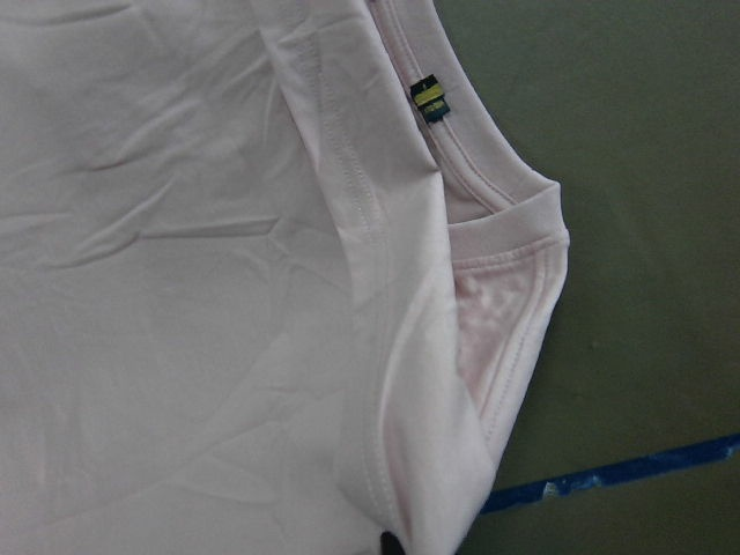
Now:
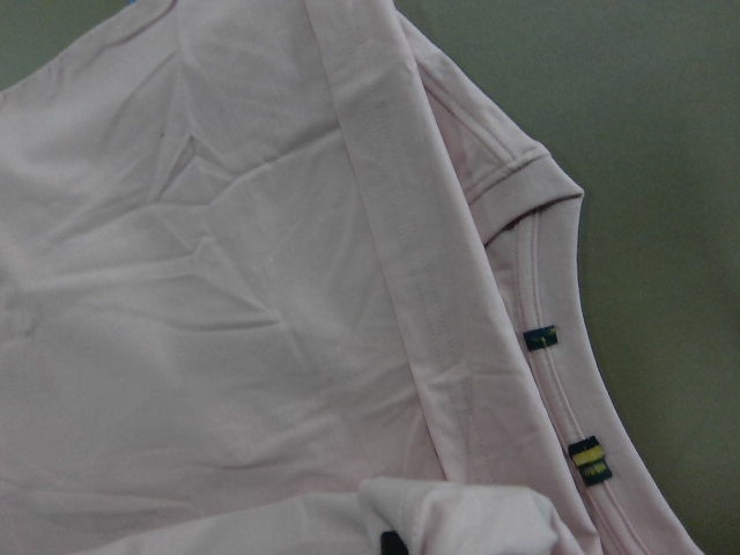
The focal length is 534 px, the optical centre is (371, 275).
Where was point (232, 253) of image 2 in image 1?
out of view
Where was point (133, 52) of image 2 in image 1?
out of view
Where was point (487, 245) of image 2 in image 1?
out of view
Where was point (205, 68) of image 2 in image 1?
out of view
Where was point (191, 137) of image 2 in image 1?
out of view
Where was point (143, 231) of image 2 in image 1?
out of view
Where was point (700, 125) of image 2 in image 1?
out of view
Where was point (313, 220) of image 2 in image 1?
out of view
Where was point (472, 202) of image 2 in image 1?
out of view
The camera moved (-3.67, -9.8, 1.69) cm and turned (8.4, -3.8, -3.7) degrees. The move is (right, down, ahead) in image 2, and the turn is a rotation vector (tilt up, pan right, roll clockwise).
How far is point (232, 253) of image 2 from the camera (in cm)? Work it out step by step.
Match in image 1: out of view, so can't triangulate
Estimated depth ≈ 25.3 cm
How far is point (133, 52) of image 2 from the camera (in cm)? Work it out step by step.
Match in image 1: out of view, so can't triangulate
Estimated depth ≈ 26.7 cm
